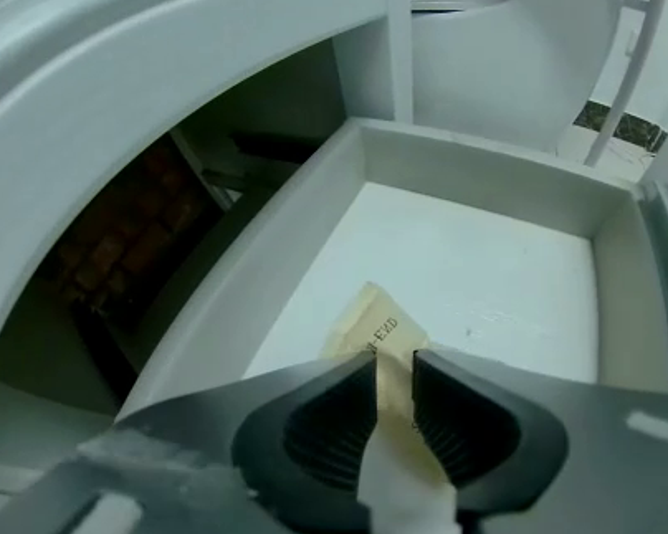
(1) Relative to the camera, is the open drawer at pixel (485, 162) farther off than the surface at (354, 176)?
Solution: nope
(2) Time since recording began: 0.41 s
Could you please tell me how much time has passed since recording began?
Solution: It has been 0.41 s since recording began.
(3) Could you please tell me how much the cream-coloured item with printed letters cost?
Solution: I'm sorry, but the photo doesn't show what it cost, so I can't tell.
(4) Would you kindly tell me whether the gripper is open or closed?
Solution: The gripper looks mostly closed, with its fingers close together around a pale item.
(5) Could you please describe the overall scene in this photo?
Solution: The view looks down past two dark gripper fingers at a pale, cream-coloured item with some printed letters on it. Beyond it is a shallow, white, open compartment that looks like a drawer. To the left, a curved white edge frames a dark space with some reddish-brown brickwork inside.
